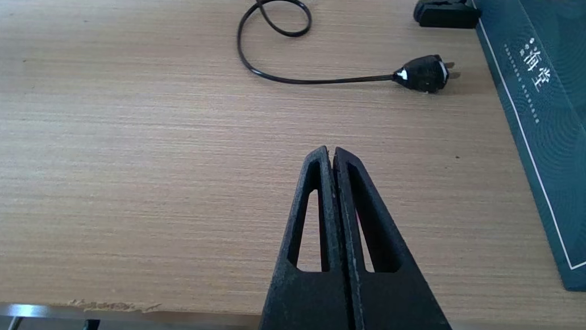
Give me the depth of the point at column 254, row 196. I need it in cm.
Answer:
About 26.1 cm.
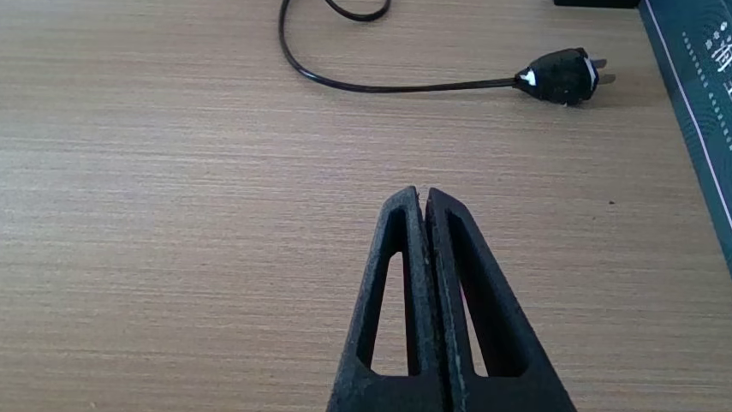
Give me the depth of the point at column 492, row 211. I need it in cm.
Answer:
About 27.8 cm.
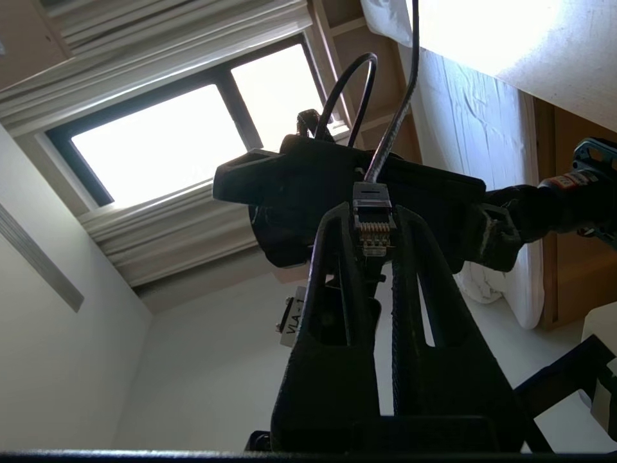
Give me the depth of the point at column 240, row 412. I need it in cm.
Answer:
About 219.9 cm.
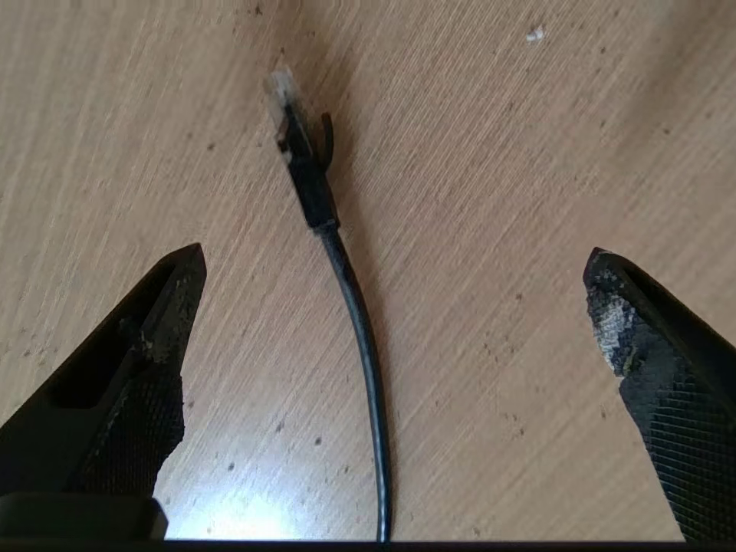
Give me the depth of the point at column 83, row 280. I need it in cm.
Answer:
About 14.9 cm.
